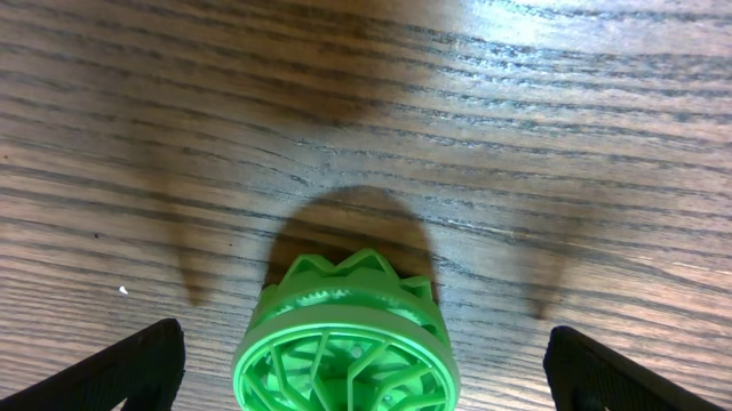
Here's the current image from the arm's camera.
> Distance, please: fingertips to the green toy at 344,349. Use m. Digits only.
0.020
